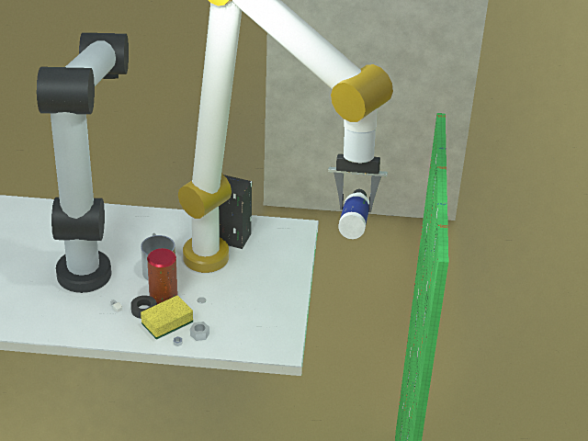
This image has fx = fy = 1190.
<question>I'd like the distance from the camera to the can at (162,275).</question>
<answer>about 2.71 m</answer>
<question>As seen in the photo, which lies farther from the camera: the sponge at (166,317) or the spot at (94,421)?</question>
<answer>the spot at (94,421)</answer>
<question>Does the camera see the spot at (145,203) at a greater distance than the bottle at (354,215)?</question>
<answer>yes</answer>
